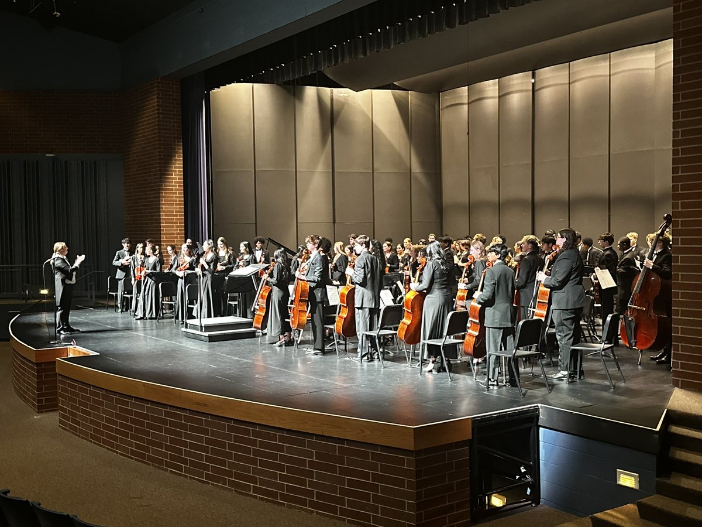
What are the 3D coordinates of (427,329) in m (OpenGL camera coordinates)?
(0.83, -0.71, -8.20)

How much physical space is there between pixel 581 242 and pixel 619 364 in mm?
4305

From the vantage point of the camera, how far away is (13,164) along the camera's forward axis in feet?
55.0

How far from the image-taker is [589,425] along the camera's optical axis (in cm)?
577

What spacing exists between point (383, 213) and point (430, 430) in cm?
1340

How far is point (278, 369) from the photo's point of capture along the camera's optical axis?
826 cm

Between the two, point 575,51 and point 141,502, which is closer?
point 141,502

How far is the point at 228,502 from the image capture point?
6.21m

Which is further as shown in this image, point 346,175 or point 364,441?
point 346,175

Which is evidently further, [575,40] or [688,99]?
[575,40]

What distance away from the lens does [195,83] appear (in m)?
14.4

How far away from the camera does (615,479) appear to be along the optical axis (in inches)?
221

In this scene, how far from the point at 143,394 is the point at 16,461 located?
58.2 inches

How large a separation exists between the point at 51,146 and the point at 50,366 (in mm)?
7658

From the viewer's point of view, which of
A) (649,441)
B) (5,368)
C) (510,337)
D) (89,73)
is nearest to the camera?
(649,441)

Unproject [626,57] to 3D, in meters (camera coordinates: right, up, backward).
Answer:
(5.17, 3.87, -14.27)

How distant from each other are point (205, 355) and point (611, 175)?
9179mm

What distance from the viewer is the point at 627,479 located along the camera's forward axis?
5547 millimetres

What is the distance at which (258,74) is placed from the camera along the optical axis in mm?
13828

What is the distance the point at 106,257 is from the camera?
1723 cm

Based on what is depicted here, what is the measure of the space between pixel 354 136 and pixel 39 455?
12185 mm

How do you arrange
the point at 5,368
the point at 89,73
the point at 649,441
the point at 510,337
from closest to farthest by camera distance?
the point at 649,441, the point at 510,337, the point at 5,368, the point at 89,73

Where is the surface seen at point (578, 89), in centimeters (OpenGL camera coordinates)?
(456, 348, -1527)
